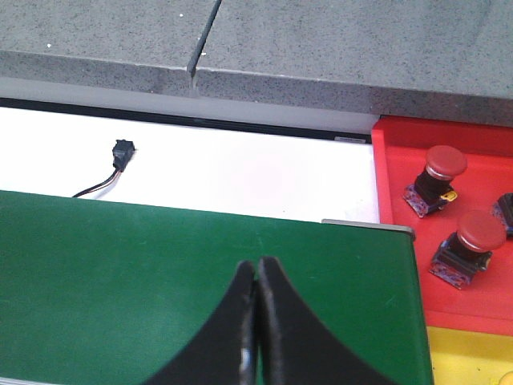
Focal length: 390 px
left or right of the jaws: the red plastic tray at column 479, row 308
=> Right.
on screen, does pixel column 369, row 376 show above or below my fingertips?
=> In the image, pixel column 369, row 376 is below the fingertips.
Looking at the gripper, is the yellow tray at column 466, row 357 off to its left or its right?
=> I'd say right.
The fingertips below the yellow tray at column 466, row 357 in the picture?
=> No.
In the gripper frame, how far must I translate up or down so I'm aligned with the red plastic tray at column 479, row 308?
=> 0.16 m down in the tool frame.
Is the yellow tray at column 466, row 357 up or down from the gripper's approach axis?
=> Move the gripper down.
